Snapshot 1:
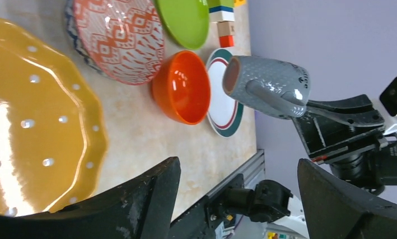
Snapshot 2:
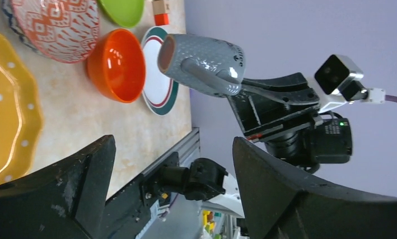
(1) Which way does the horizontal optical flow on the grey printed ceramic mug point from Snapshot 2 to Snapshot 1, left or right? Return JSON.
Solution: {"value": "right"}
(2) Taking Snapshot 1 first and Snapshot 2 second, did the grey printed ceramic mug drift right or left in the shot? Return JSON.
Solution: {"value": "left"}
